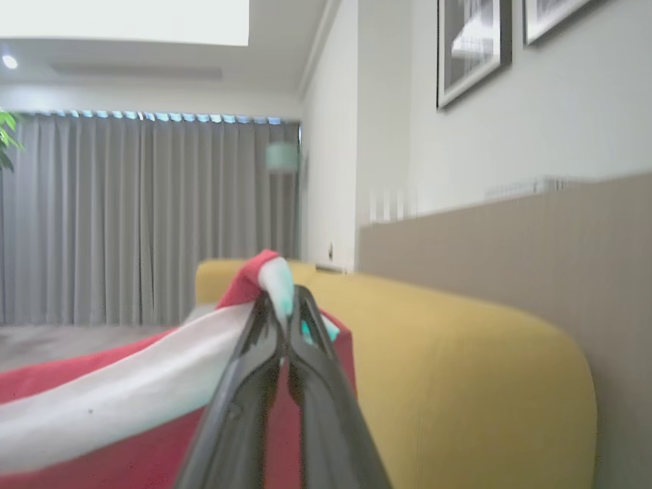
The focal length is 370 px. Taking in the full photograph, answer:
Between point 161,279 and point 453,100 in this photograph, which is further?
point 161,279

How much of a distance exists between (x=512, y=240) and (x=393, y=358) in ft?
1.28

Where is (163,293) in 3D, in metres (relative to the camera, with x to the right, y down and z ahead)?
(-1.545, 0.469, 3.363)

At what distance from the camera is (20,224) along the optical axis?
3083 mm

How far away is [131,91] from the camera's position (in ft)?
10.90

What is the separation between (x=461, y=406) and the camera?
0.52 meters

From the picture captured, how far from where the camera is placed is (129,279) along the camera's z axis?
3291mm

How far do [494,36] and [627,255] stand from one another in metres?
0.92

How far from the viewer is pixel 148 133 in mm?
3382

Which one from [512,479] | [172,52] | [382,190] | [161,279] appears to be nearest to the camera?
[512,479]

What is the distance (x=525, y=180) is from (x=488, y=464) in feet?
2.85

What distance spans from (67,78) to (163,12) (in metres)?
1.67

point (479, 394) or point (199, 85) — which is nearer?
point (479, 394)

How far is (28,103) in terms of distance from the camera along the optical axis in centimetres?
311.9

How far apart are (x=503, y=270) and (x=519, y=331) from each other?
11.15 inches

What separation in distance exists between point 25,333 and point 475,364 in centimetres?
352.4

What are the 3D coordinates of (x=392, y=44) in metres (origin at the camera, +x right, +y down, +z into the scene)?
(0.318, -0.970, 1.906)

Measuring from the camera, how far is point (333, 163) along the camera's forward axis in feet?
7.61

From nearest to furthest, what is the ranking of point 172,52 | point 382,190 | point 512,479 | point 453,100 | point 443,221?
point 512,479, point 443,221, point 453,100, point 382,190, point 172,52

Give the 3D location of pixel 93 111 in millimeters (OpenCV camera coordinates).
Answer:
(-2137, -1236, 3238)

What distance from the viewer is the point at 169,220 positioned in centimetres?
339.6

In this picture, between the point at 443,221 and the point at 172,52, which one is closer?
the point at 443,221

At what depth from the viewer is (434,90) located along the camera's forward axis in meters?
1.69
